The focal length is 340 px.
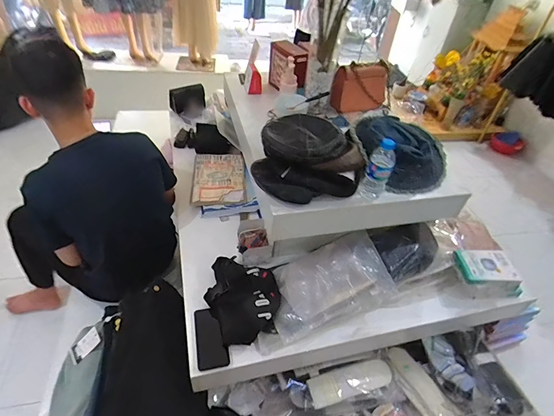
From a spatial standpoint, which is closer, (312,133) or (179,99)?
(312,133)

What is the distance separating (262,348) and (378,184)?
1.729ft

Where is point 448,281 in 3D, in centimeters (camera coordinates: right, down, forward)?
(53.9, 22.9, 107.5)

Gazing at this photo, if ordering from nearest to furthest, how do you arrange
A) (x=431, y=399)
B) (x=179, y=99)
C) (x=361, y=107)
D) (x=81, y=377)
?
1. (x=81, y=377)
2. (x=431, y=399)
3. (x=361, y=107)
4. (x=179, y=99)

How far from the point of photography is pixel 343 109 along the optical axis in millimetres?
1325

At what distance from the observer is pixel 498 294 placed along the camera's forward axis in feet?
3.521

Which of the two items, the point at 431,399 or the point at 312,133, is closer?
the point at 312,133

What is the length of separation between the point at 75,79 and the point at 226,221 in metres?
0.627

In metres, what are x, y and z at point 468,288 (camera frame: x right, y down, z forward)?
(0.595, 0.248, 1.063)

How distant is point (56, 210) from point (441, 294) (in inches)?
46.58

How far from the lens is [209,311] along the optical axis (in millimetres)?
959

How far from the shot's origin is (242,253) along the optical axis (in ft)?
3.453

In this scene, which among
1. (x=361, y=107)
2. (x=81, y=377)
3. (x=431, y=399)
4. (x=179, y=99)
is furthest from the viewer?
(x=179, y=99)

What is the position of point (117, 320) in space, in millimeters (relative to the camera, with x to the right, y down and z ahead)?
(-448, 316, 961)

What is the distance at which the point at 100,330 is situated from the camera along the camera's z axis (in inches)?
38.86

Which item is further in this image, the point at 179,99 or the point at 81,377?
the point at 179,99

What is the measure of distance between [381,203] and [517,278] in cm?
50.2

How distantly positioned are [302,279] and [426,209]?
0.427 meters

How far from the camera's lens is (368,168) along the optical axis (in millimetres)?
876

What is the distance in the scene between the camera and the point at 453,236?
1174 millimetres

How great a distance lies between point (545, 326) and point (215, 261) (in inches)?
64.96

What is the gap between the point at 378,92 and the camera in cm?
128.6

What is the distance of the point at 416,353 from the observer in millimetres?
1146
